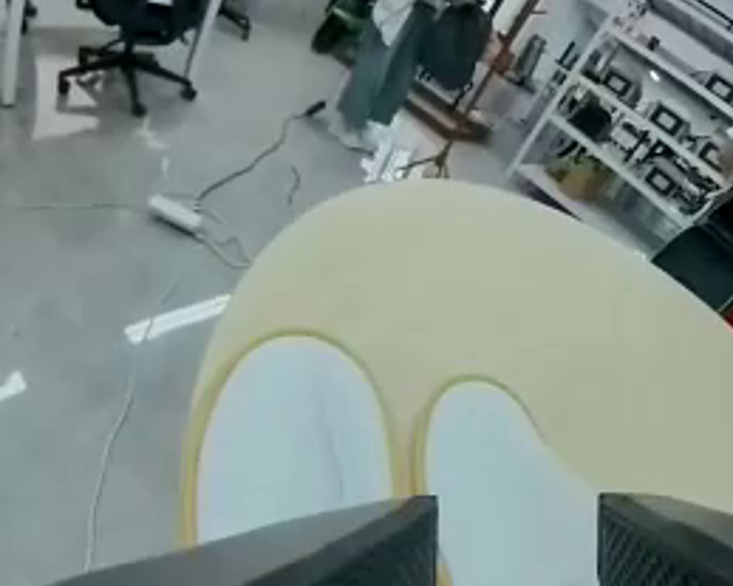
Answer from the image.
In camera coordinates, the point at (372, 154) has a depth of 254 centimeters.
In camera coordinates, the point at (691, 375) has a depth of 47 centimeters.
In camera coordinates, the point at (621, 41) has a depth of 253 centimeters.
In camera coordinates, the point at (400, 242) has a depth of 45 centimeters.
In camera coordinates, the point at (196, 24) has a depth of 194 centimeters.
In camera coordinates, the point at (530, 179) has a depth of 319 centimeters.
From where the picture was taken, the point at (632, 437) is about 34 centimeters away.
